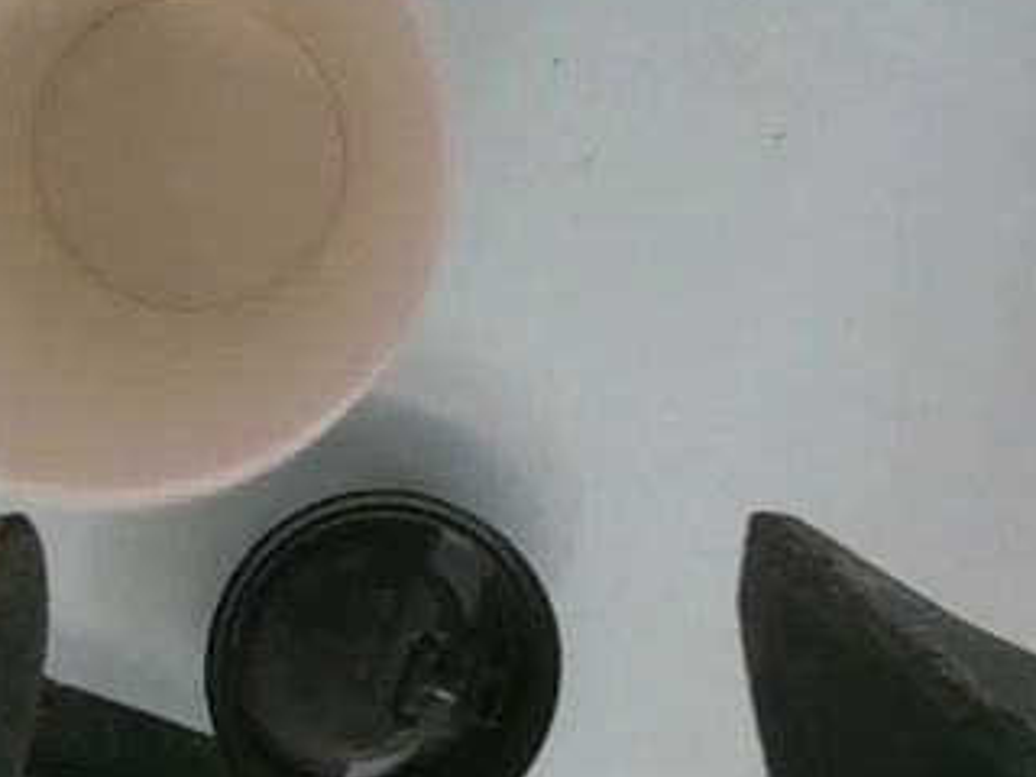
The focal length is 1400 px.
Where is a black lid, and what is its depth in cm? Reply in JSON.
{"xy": [383, 642], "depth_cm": 37.3}
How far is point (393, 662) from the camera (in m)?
0.374
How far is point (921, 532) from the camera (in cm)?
40.2
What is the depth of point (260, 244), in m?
0.367
